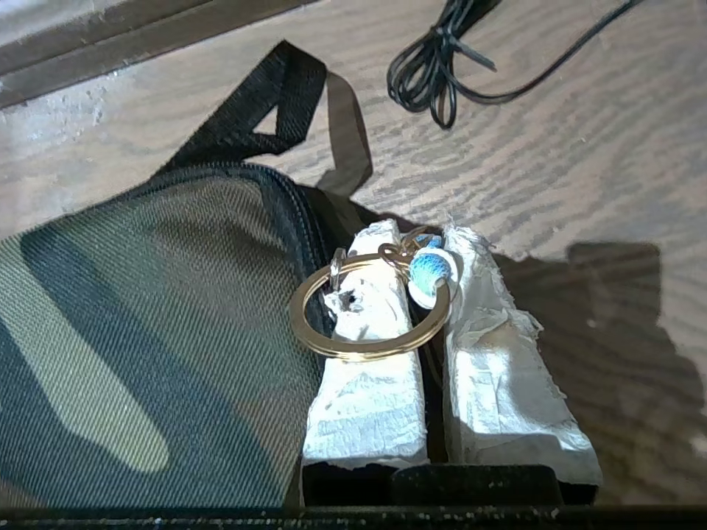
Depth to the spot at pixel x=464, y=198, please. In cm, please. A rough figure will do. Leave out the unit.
31
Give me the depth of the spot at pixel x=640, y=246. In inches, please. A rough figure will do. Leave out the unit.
11
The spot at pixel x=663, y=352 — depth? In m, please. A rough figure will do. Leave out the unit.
0.27
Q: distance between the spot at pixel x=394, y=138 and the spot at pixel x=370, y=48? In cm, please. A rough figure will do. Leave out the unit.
7
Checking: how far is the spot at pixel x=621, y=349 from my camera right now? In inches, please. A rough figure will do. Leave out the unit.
11
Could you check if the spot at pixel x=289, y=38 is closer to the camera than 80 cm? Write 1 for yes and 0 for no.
1
